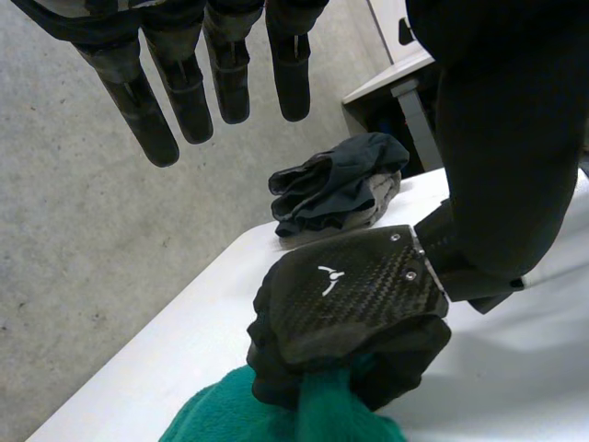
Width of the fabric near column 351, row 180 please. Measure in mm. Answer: 130
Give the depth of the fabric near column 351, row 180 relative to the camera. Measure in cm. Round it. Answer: 57
